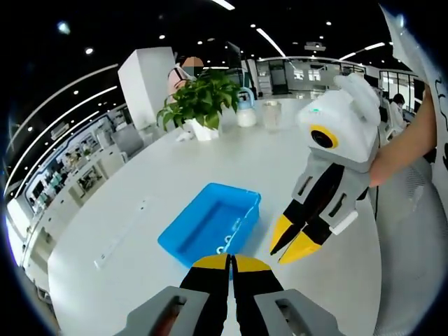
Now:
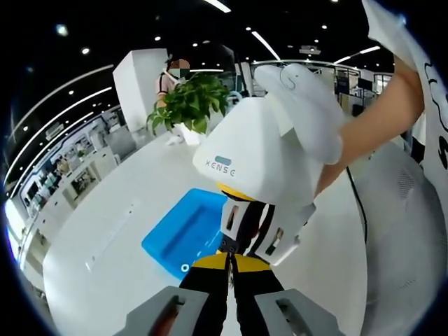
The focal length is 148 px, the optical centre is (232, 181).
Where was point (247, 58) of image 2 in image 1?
[252, 55]
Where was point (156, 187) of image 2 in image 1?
[169, 182]
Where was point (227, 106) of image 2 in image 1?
[238, 102]
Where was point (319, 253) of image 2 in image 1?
[336, 245]
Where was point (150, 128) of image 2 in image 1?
[160, 124]
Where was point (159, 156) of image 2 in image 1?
[170, 152]
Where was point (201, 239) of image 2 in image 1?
[220, 233]
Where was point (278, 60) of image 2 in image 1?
[283, 57]
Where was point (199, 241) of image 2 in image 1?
[218, 236]
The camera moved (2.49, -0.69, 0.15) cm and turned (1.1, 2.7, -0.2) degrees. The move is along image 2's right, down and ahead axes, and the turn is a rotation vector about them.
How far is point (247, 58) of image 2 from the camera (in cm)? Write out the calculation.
Same point in image 1: (252, 55)
Lens distortion: too large to triangulate
Depth by eye ≈ 422.5 cm
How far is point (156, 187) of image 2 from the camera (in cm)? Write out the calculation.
Same point in image 1: (169, 182)
Lens distortion: too large to triangulate
Depth by eye ≈ 45.8 cm
